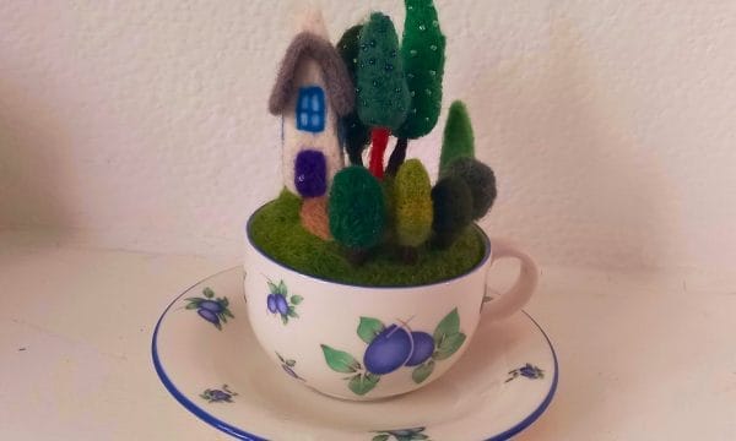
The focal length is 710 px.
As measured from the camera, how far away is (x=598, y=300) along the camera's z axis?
1.74 feet

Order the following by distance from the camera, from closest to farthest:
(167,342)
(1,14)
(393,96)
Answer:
(393,96) < (167,342) < (1,14)

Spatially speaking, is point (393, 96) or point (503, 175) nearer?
point (393, 96)

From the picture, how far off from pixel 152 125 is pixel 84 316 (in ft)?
0.50

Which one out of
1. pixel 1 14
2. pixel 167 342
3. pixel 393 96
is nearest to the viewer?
pixel 393 96

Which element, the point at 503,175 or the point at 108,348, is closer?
the point at 108,348

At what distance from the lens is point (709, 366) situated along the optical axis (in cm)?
45

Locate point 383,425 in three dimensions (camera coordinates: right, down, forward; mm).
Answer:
(8, 108, 370)

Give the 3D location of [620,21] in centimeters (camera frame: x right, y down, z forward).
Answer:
(17, -13, 47)

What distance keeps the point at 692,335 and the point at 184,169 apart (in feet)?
1.28

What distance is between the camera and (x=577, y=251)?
0.56m

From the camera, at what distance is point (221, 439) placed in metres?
0.37

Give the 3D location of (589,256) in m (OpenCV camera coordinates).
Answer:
(0.17, 0.03, 0.56)

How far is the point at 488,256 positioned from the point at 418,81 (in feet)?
0.33

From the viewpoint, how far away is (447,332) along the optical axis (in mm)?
360

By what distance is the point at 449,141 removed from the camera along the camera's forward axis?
1.26 ft

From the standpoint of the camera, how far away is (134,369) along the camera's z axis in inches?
16.6

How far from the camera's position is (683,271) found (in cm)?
55

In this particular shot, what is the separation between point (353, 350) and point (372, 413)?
0.17 feet

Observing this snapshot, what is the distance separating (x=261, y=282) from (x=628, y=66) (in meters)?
0.30

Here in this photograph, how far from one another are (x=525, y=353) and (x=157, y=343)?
21 centimetres

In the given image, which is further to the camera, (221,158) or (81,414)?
(221,158)

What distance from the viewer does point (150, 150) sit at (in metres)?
0.54
